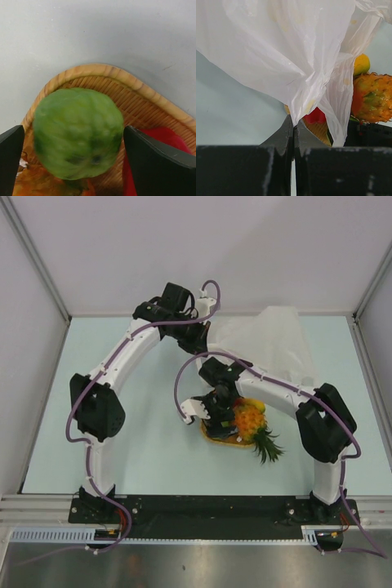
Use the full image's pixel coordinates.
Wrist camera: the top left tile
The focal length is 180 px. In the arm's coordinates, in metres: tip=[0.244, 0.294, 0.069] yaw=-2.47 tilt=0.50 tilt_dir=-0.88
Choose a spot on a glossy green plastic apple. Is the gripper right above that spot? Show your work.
Glossy green plastic apple: at (77, 127)
Spot straight below the gripper: (71, 125)
Error right in the image ≈ 0.005 m
Error up in the image ≈ 0.010 m
Image right, in the arm's axes = (cos(yaw), sin(yaw)) = (cos(-2.47), sin(-2.47)) = (-0.783, -0.622)
Image up, in the arm's axes = (-sin(yaw), cos(yaw)) = (0.622, -0.783)
Move = error right × image right + error up × image up = 0.005 × (-0.783, -0.622) + 0.010 × (0.622, -0.783) = (0.002, -0.011) m
Goal = tip + move = (0.244, 0.294) + (0.002, -0.011) = (0.246, 0.283) m
Distance to move = √(0.002² + (-0.011)²) = 0.011 m
Lined up (within 0.02 m)? 0.011 < 0.02, so yes
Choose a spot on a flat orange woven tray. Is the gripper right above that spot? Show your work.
Flat orange woven tray: at (147, 94)
Spot straight below the gripper: (71, 125)
Error right in the image ≈ 0.069 m
Error up in the image ≈ 0.017 m
Image right, in the arm's axes = (cos(yaw), sin(yaw)) = (cos(-2.47), sin(-2.47)) = (-0.783, -0.622)
Image up, in the arm's axes = (-sin(yaw), cos(yaw)) = (0.622, -0.783)
Move = error right × image right + error up × image up = 0.069 × (-0.783, -0.622) + 0.017 × (0.622, -0.783) = (-0.043, -0.056) m
Goal = tip + move = (0.244, 0.294) + (-0.043, -0.056) = (0.201, 0.238) m
Distance to move = √((-0.043)² + (-0.056)²) = 0.071 m
Lined up (within 0.02 m)? 0.071 ≥ 0.02, so no
